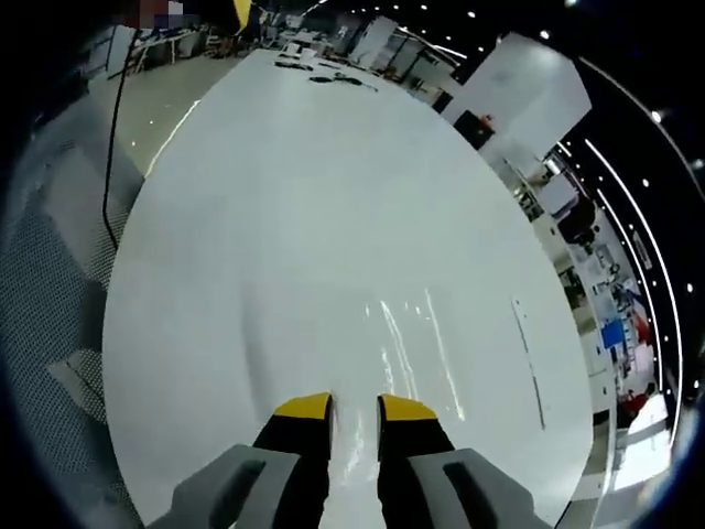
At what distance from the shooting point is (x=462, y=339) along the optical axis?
0.266m

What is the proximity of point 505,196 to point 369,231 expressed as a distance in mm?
790

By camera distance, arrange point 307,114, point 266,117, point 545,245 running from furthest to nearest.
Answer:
point 545,245
point 307,114
point 266,117

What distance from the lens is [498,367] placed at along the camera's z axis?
276 mm

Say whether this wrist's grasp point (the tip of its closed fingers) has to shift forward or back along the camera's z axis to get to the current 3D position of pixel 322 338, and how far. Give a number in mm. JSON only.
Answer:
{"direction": "forward", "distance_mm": 68}

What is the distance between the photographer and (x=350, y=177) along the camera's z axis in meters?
0.323

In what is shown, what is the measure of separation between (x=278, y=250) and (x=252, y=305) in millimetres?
62

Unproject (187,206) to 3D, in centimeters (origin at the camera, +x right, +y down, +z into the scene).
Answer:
(-17.7, -8.2, 19.2)

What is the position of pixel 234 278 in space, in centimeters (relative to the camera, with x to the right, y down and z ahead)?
(-10.5, -0.5, 18.6)

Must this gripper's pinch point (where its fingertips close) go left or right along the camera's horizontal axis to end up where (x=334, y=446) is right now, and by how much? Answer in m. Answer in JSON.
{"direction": "left", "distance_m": 0.027}

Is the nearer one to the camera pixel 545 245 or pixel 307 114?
pixel 307 114

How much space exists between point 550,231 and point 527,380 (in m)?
2.055

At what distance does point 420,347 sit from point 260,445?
201mm

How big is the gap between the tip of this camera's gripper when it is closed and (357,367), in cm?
7.2

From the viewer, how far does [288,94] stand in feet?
1.365

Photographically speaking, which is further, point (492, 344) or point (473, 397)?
point (492, 344)

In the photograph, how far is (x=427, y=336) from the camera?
24.5cm

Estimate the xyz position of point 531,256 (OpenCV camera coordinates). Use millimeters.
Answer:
(552, -86, 566)

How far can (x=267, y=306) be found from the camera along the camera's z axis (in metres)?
0.188

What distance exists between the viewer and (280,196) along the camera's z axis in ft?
0.819

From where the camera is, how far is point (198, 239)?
0.184 m

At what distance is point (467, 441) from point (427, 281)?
0.683ft

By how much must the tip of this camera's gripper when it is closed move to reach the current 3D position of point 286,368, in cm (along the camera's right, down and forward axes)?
(-6.4, 1.2, 4.4)

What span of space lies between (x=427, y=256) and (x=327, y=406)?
26.3 centimetres

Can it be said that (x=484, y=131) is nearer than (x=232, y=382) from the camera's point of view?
No

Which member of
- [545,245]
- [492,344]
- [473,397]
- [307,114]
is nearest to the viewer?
[473,397]

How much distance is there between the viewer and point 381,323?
0.229 m
